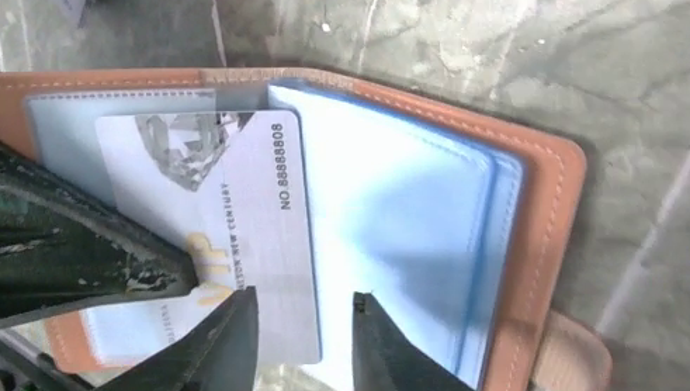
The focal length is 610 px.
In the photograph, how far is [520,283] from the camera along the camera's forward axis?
0.141 meters

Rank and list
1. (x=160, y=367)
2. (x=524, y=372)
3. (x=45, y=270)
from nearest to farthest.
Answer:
(x=160, y=367), (x=524, y=372), (x=45, y=270)

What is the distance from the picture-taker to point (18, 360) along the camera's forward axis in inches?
17.26

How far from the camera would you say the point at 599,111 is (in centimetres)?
12.1

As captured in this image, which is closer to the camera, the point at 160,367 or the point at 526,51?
the point at 160,367

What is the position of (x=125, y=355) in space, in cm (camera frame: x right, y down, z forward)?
(-7.1, 5.2, 19.2)

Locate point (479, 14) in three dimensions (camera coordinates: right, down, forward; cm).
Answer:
(2.8, -3.8, 13.1)

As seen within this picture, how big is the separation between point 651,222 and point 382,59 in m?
0.070

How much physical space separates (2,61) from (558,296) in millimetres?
281

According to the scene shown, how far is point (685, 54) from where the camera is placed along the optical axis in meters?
0.109

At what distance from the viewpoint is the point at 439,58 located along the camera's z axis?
0.140 metres

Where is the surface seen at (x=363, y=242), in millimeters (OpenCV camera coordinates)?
(5, 13, 162)

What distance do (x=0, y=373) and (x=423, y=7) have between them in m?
0.458

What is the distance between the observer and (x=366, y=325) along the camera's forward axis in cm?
11.5

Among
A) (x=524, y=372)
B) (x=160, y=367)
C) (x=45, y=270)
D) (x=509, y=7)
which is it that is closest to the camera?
(x=160, y=367)

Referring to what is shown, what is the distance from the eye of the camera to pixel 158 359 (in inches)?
3.81

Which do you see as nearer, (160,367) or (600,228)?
(160,367)

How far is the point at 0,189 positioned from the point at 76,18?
0.083m

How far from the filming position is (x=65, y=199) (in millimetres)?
158

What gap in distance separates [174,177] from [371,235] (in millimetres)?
55

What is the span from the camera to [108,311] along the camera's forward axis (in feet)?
0.601

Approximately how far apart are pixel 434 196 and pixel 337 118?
31 mm

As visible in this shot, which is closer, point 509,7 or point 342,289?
point 509,7
